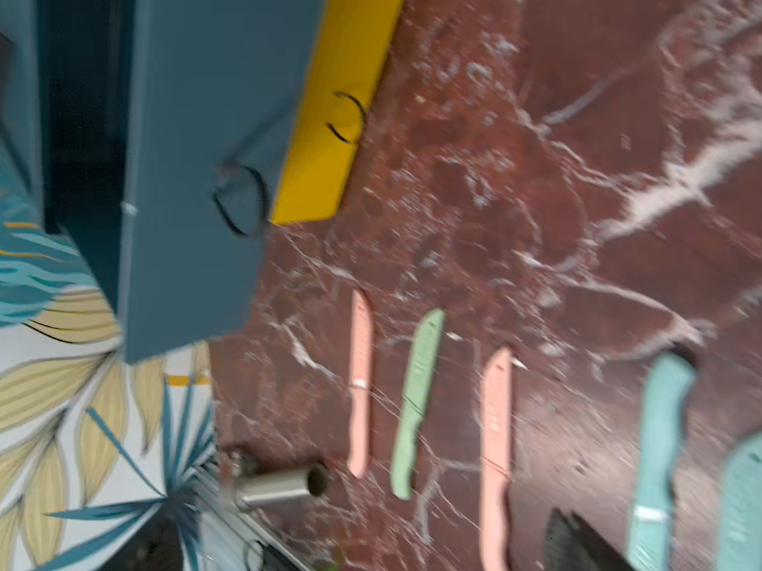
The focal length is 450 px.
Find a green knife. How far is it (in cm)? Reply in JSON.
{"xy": [428, 332], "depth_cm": 35.4}
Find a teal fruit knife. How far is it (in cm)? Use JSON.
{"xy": [670, 380], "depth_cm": 24.0}
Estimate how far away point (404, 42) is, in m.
0.336
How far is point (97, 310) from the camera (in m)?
0.622
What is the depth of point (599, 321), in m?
0.268
